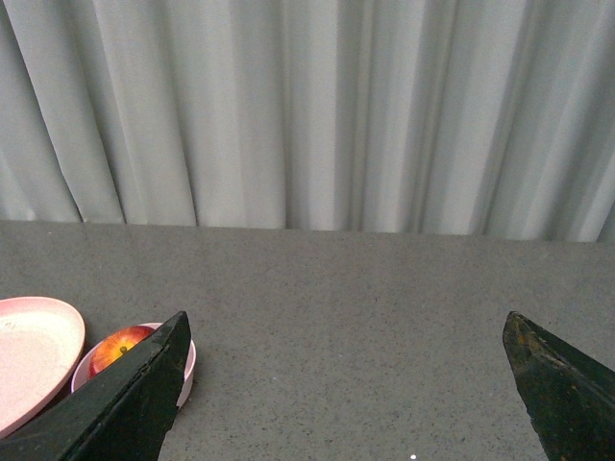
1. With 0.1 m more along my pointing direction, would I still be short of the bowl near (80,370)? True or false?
True.
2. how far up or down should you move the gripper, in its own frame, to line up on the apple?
Down by 0.223 m.
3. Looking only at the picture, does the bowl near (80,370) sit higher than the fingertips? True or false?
False.
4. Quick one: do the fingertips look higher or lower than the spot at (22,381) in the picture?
Higher.
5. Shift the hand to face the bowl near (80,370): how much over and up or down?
Left by 0.248 m; down by 0.252 m.
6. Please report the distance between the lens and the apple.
0.395 m.
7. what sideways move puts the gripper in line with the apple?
Left by 0.202 m.
